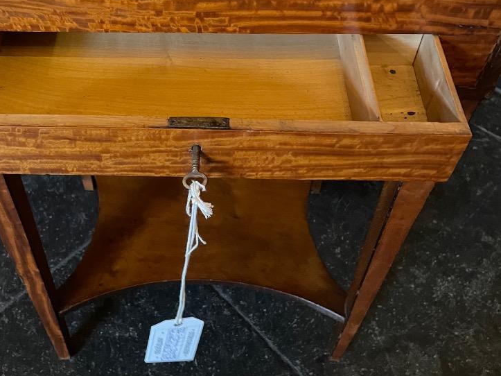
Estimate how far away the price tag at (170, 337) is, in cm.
89.0
